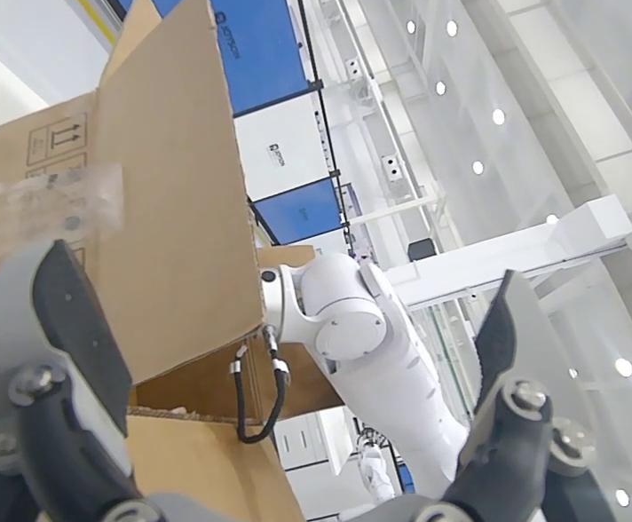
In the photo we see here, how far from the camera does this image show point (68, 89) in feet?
5.81

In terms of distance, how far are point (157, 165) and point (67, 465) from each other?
0.20m

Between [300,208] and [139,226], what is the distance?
439.7 centimetres

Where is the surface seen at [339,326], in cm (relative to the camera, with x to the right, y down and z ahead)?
(2.3, 6.1, 40.3)

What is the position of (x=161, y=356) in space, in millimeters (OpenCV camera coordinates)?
(-74, 46, 199)

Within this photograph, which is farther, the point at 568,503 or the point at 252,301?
the point at 252,301

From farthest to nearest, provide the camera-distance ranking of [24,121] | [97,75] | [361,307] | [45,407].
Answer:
[97,75]
[361,307]
[24,121]
[45,407]

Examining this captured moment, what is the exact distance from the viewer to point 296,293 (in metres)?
0.43

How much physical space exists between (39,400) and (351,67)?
7.45m

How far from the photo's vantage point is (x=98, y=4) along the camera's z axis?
88.00 inches

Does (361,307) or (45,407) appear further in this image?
(361,307)

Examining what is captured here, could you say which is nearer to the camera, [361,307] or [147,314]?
[147,314]

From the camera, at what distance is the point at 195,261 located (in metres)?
0.21

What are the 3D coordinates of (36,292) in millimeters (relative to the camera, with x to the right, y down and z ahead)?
(-58, 7, 84)

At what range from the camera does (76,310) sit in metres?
0.09

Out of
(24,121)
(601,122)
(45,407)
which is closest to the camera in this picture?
(45,407)

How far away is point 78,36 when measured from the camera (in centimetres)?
197.8

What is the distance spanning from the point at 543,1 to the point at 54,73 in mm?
5450

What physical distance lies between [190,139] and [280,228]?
4.64m

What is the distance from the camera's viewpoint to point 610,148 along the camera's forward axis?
14.736 ft

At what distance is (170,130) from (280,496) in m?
0.34

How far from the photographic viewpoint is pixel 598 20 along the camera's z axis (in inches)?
174.06

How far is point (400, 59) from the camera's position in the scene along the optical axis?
689.0 centimetres
